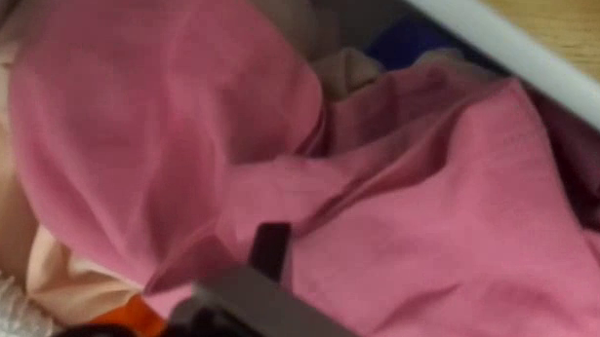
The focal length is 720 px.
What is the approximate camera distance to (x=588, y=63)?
25.7 cm

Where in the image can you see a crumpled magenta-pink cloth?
(445,221)

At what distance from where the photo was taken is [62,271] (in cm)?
23.6

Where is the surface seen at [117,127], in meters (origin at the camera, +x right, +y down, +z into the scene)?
(-0.045, -0.010, 0.180)

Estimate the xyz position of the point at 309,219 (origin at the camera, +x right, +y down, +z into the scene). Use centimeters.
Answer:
(0.3, 1.2, 17.3)

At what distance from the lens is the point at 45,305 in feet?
0.768

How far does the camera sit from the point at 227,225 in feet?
0.577

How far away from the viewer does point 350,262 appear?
0.167 m

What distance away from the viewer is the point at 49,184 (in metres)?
0.184

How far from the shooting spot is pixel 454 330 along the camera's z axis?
0.170m

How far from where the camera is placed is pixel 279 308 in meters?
0.107
